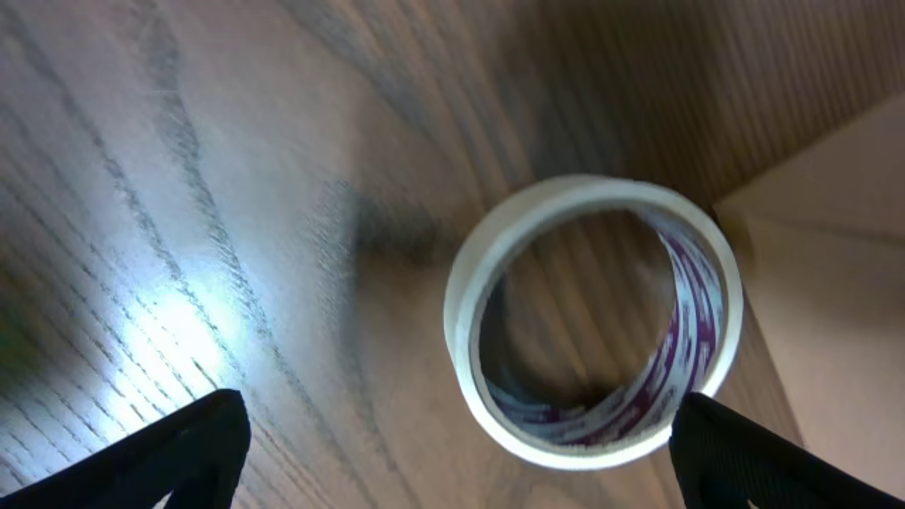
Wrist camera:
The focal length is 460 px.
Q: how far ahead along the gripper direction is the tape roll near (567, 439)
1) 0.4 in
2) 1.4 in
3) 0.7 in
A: 2
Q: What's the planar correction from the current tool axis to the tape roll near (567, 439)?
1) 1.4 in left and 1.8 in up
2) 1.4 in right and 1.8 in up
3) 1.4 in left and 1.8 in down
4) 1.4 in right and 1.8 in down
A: 4
